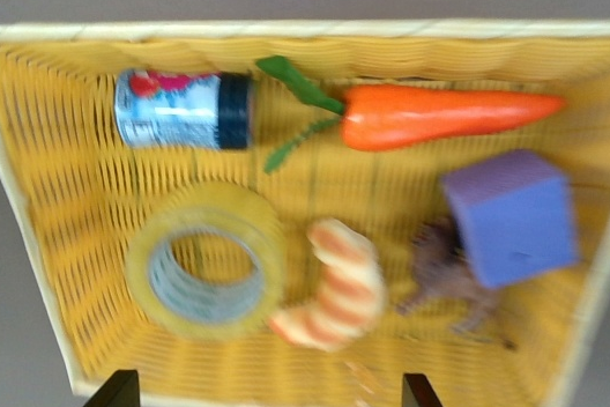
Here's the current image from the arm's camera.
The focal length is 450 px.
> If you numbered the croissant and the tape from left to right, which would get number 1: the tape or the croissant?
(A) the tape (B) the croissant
A
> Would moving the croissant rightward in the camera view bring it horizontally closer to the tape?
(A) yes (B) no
B
